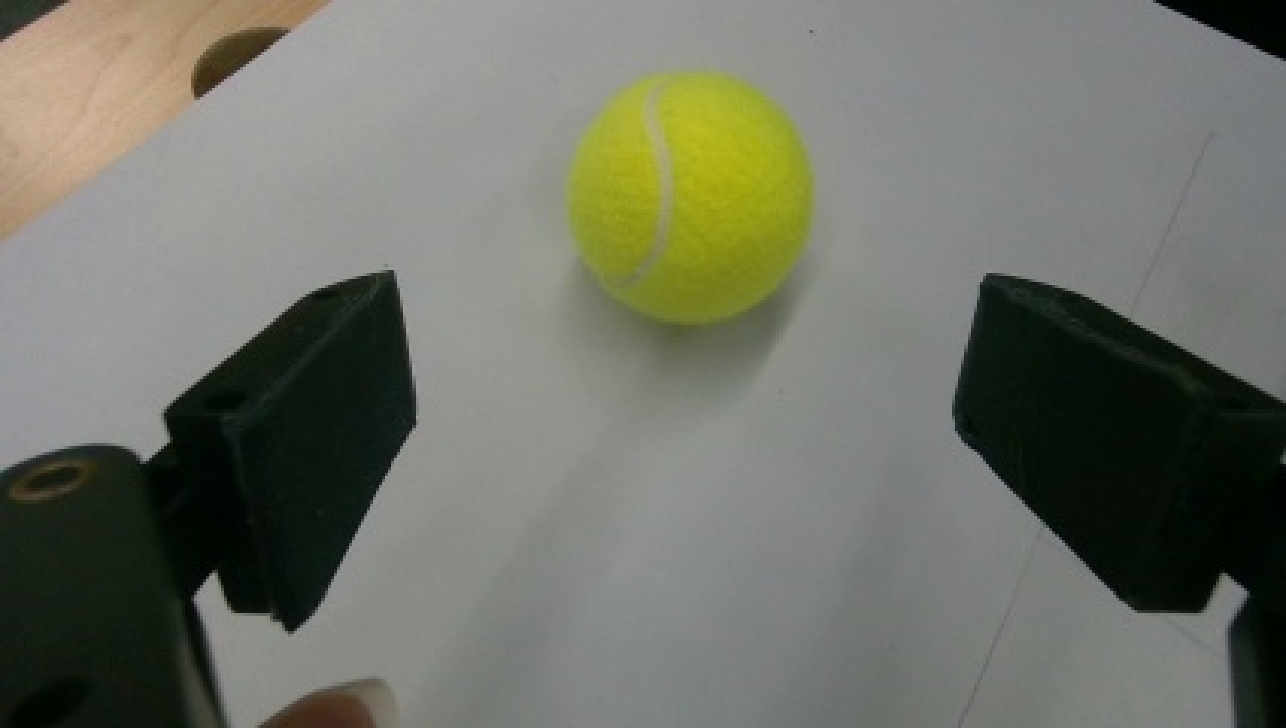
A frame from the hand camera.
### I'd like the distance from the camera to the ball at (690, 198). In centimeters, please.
15.1

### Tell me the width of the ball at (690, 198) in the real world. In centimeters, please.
6.1

